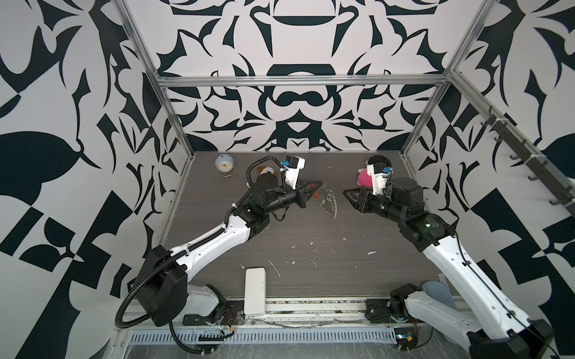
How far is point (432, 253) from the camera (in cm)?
49.0
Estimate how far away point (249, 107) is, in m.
1.079
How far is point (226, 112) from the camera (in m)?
1.097
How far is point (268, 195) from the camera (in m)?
0.578
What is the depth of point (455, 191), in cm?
91.5
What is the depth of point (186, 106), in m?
1.064
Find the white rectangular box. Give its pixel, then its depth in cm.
(255, 278), 78.1 cm
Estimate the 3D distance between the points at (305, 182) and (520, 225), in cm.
63.0
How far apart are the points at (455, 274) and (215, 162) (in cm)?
97.9
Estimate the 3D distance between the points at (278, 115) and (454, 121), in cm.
75.4
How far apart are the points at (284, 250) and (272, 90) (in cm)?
69.2
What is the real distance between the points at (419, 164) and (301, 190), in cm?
84.0
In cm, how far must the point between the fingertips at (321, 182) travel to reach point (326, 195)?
4.8
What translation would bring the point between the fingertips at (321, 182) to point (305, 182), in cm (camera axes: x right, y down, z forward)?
-5.2, -0.1, -4.7
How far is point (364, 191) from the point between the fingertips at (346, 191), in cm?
10.4
